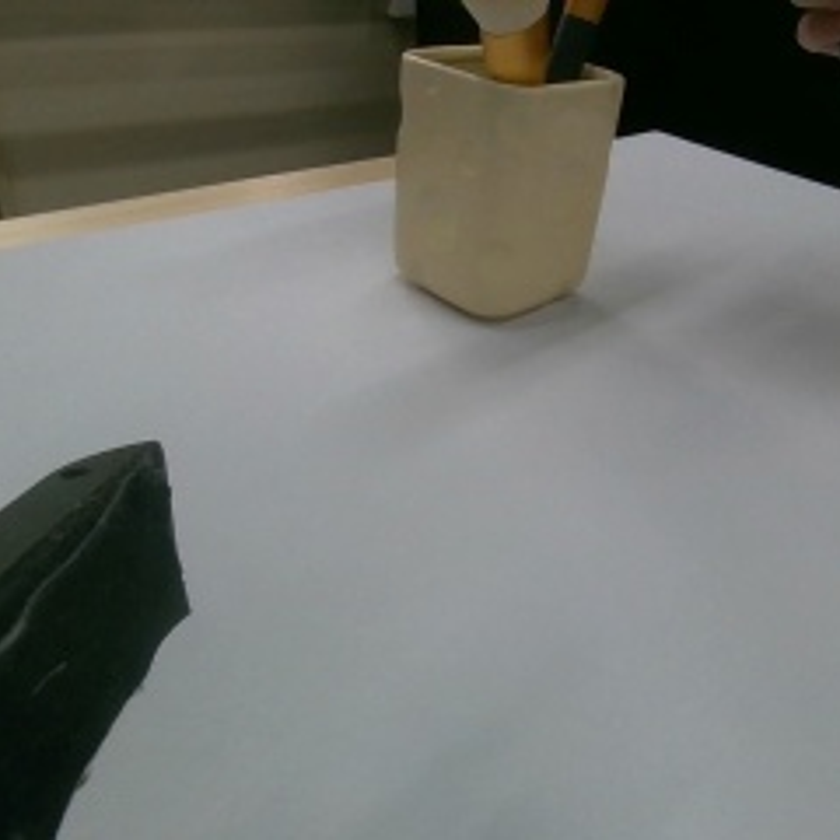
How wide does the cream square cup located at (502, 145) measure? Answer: 3.8in
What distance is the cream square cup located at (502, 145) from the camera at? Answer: 12.4in
